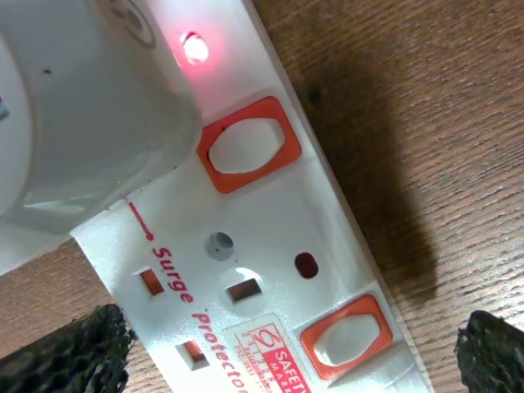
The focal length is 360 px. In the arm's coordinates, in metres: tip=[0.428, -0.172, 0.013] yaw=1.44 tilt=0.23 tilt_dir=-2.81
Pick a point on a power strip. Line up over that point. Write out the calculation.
Power strip: pixel (247, 251)
Where the gripper would land: (297, 325)
Offset right in the picture ≈ -0.011 m
Offset up in the picture ≈ 0.023 m
Picture right, in the arm's axes = (cos(yaw), sin(yaw)) = (cos(1.44), sin(1.44)) = (0.130, 0.991)
Picture up, in the arm's axes = (-sin(yaw), cos(yaw)) = (-0.991, 0.130)
Move = offset right · picture right + offset up · picture up = -0.011 · (0.130, 0.991) + 0.023 · (-0.991, 0.130) = (-0.024, -0.008) m
Goal = tip + move = (0.428, -0.172) + (-0.024, -0.008) = (0.404, -0.180) m
Distance to move = √((-0.024)² + (-0.008)²) = 0.025 m
Lined up already (within 0.02 m)? 0.025 ≥ 0.02, so no
